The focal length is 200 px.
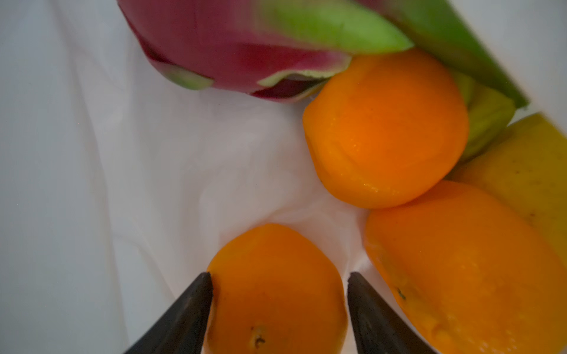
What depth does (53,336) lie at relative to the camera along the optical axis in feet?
0.445

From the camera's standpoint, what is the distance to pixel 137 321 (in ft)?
0.442

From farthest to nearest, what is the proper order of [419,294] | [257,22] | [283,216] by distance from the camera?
[283,216], [419,294], [257,22]

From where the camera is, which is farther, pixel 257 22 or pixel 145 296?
pixel 145 296

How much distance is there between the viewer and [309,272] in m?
0.094

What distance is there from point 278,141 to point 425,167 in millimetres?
81

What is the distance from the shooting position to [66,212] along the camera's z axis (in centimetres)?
13.6

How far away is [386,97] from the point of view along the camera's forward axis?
8.5 cm

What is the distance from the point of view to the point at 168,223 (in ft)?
0.443

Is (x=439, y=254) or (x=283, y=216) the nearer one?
(x=439, y=254)

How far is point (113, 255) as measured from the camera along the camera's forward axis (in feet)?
0.445

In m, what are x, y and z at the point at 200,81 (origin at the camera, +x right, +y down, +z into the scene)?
(-0.038, -0.039, 0.093)

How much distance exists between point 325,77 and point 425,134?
4.9 cm

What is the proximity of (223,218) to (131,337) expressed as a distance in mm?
99

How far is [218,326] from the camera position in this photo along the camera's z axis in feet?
0.275

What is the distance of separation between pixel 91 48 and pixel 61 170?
81 millimetres

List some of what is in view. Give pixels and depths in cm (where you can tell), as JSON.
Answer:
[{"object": "yellow fruit", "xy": [528, 171]}, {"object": "dragon fruit", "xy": [229, 46], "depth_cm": 7.3}]

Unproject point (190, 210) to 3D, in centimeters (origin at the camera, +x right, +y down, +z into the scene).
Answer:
(-6.2, 2.4, 13.5)
